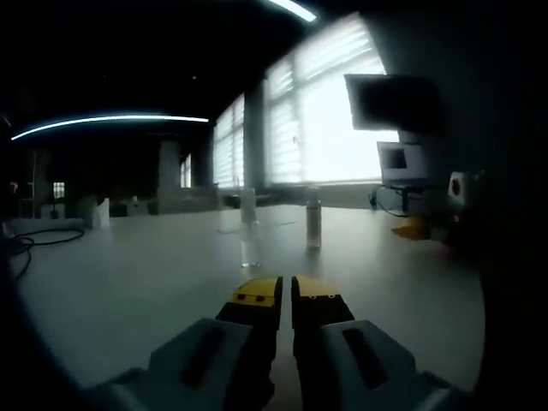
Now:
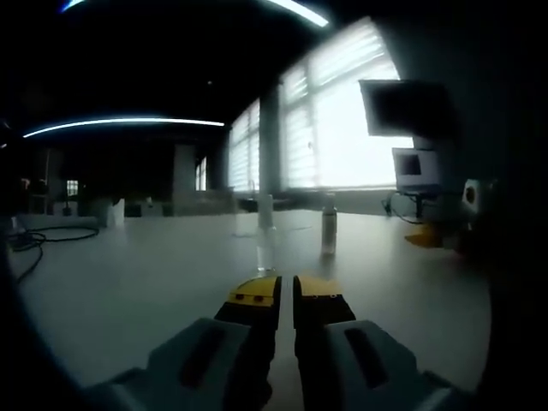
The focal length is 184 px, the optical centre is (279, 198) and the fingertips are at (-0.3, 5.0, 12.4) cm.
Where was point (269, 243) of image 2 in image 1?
[252, 238]
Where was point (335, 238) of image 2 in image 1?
[320, 232]
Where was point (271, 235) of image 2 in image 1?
[255, 229]
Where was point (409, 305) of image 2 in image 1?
[399, 299]
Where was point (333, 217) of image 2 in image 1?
[317, 210]
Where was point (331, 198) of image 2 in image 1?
[315, 192]
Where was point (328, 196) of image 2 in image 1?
[311, 190]
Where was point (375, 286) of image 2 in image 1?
[363, 280]
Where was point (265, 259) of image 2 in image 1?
[248, 253]
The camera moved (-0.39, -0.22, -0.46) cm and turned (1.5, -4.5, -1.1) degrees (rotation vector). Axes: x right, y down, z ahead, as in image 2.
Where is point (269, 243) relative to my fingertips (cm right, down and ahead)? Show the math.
Same point in image 1: (252, 238)
Lens distortion: small
Without the rotation = (252, 238) rotated by (-1.5, 4.5, 1.1) degrees = (266, 242)
Disparity in x = 266 - 269 = -3 px, too small to triangulate
Depth ≈ 27.9 cm
Right of the camera ≈ -1.6 cm
Down from the camera ≈ 7.0 cm
From the fingertips = (right, down, depth) - fingertips = (-1.6, 7.0, 27.9) - (-0.3, 5.0, 12.4) = (-1.3, 2.0, 15.5) cm
If I closed now, would that point be between the fingertips? no
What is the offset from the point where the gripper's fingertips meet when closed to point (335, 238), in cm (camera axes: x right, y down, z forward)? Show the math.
Same point in image 1: (320, 232)
Lens distortion: small
Without the rotation = (320, 232) rotated by (-1.5, 4.5, 1.1) degrees = (335, 239)
Disparity in y = 239 - 238 = 1 px, too small to triangulate
Depth ≈ 34.7 cm
Right of the camera ≈ 11.1 cm
Down from the camera ≈ 7.9 cm
From the fingertips = (right, down, depth) - fingertips = (11.1, 7.9, 34.7) - (-0.3, 5.0, 12.4) = (11.4, 2.9, 22.3) cm
If I closed now, would that point be between the fingertips? no
